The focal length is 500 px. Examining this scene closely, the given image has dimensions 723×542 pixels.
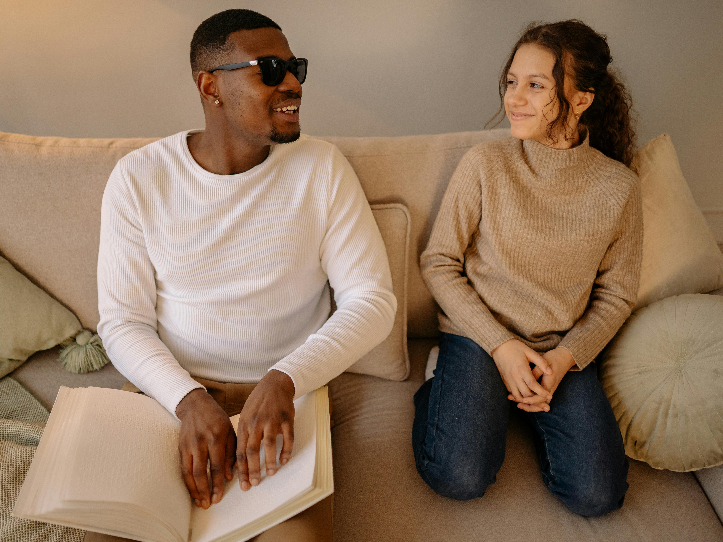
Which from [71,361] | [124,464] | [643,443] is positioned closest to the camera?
[124,464]

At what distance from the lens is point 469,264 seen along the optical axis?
1311 mm

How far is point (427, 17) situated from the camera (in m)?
1.79

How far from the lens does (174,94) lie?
6.03 feet

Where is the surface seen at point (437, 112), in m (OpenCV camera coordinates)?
(0.29, -0.61, 1.96)

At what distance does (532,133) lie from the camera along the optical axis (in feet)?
3.96

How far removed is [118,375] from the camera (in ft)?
4.43

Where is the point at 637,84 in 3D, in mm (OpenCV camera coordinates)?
(1072, -724, 1990)

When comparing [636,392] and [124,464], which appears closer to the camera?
[124,464]

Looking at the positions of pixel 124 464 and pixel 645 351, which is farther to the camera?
pixel 645 351

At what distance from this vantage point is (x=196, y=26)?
5.64 ft

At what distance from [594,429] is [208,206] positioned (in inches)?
38.9

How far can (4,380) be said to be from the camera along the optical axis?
1272mm

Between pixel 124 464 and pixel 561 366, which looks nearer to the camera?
pixel 124 464

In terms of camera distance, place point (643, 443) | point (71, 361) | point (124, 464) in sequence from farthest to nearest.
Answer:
point (71, 361), point (643, 443), point (124, 464)

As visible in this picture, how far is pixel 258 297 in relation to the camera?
1.15 m

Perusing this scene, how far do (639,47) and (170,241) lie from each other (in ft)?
6.04

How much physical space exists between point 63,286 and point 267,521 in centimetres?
89

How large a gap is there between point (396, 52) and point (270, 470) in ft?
4.97

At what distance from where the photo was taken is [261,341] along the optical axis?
1.17 meters

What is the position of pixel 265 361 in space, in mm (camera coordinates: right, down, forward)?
(-229, 215, 1196)

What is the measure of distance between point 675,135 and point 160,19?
2055 millimetres

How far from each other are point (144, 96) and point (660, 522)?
199cm
